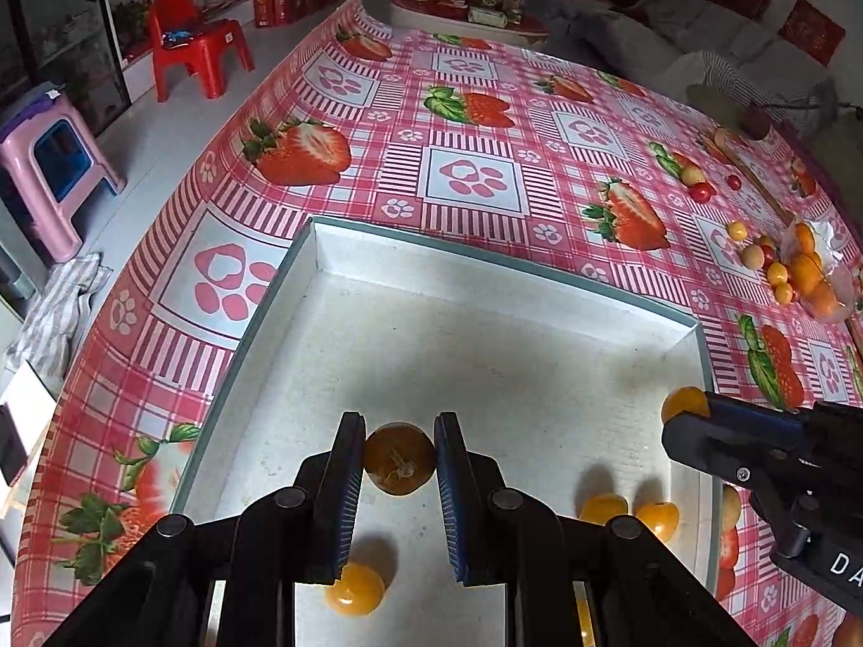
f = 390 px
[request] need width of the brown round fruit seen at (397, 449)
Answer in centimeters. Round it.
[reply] roughly 2 cm
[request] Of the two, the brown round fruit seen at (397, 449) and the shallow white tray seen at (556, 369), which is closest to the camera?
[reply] Should be the brown round fruit.
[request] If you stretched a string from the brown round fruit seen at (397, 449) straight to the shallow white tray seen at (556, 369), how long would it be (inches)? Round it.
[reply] Roughly 4 in in a straight line.
